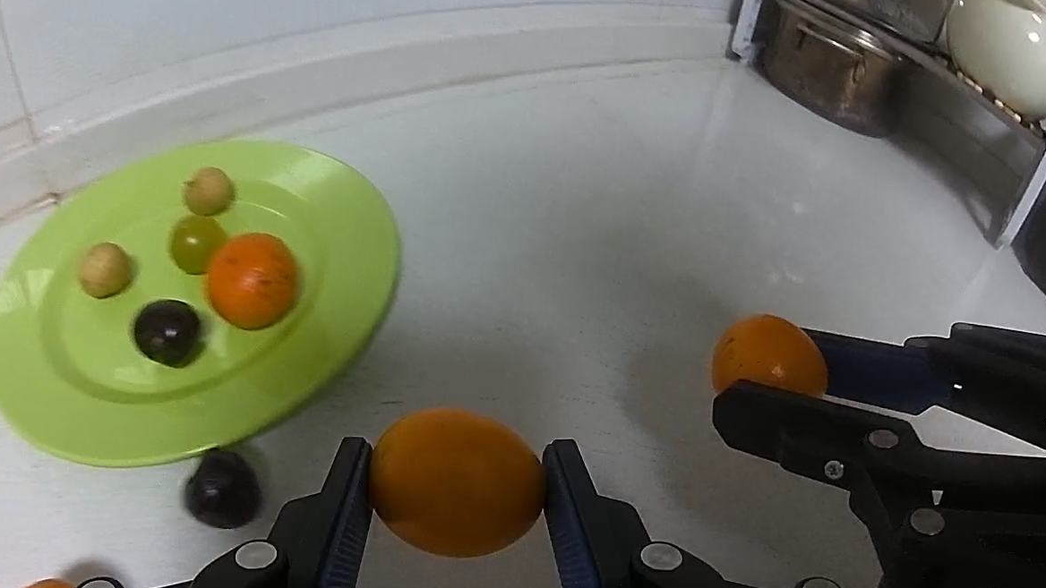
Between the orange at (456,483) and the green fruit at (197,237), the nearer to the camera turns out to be the orange.
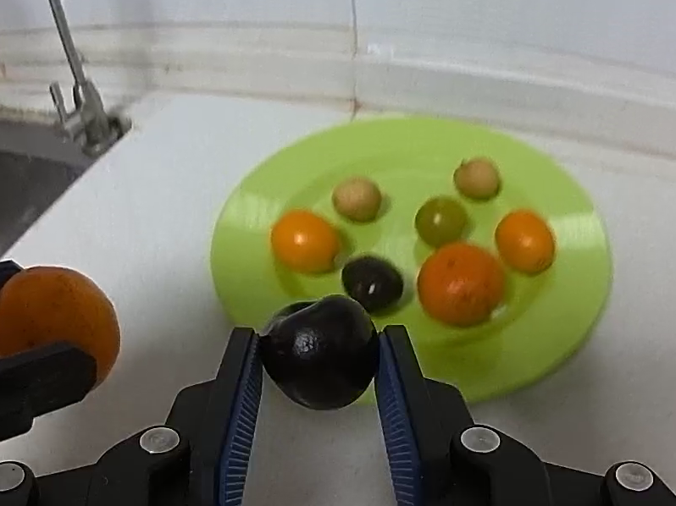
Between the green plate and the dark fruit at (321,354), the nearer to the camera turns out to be the dark fruit.
